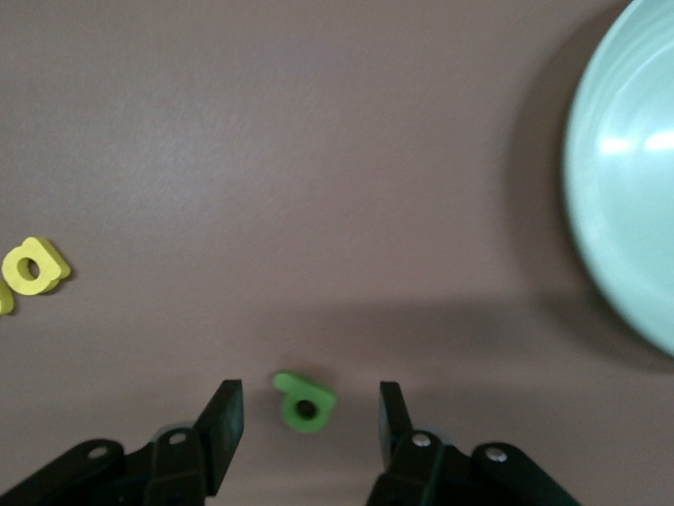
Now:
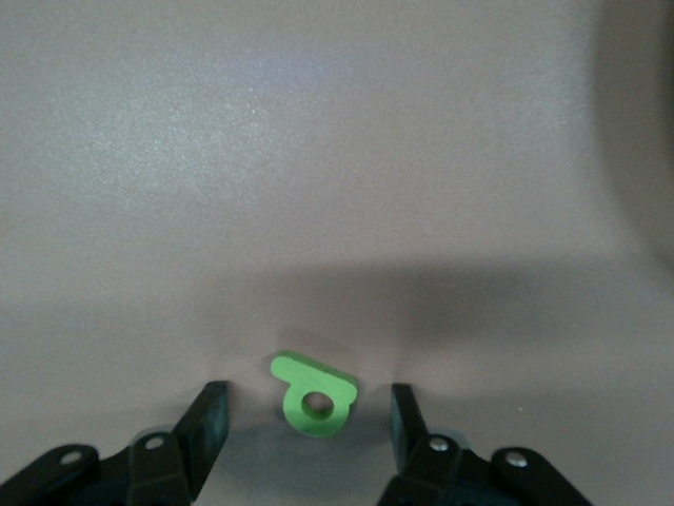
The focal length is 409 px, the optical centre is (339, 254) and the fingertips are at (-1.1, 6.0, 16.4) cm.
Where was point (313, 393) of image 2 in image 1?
[303, 401]
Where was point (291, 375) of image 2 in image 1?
[288, 388]
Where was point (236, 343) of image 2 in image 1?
[247, 361]
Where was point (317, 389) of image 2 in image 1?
[307, 398]
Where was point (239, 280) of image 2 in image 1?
[250, 315]
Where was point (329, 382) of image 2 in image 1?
[316, 393]
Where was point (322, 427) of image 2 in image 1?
[310, 425]
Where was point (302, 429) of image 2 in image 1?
[295, 426]
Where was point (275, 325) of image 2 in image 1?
[277, 350]
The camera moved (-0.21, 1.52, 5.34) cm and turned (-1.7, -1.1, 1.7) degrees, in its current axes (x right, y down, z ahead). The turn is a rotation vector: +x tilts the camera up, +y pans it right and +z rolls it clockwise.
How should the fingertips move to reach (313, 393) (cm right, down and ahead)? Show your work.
In image 1: (303, 401)
Lens distortion: small
Without the rotation = (303, 401) rotated by (1.7, 1.1, -1.7) degrees = (315, 388)
Parallax in y = 388 - 393 = -5 px, too small to triangulate
Estimated depth: about 15.3 cm
Right of the camera = (x - centre x) * depth / focal length = (313 - 339) * 15.3 / 409 = -1.0 cm
Down from the camera = (y - centre y) * depth / focal length = (393 - 254) * 15.3 / 409 = 5.2 cm
From the fingertips = (right, down, depth) - fingertips = (-1.0, 5.2, 15.3) - (-1.1, 6.0, 16.4) = (0.1, -0.8, -1.1) cm
Would closing now pinch that exact spot? yes
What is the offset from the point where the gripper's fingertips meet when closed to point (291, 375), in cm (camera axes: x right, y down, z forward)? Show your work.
In image 1: (288, 388)
Lens distortion: small
Without the rotation = (288, 388) rotated by (1.7, 1.1, -1.7) degrees = (300, 376)
Parallax in x = 300 - 291 = 9 px, too small to triangulate
Estimated depth: about 14.7 cm
Right of the camera = (x - centre x) * depth / focal length = (291 - 339) * 14.7 / 409 = -1.7 cm
Down from the camera = (y - centre y) * depth / focal length = (375 - 254) * 14.7 / 409 = 4.3 cm
From the fingertips = (right, down, depth) - fingertips = (-1.7, 4.3, 14.7) - (-1.1, 6.0, 16.4) = (-0.6, -1.7, -1.7) cm
Would closing now pinch that exact spot? maybe
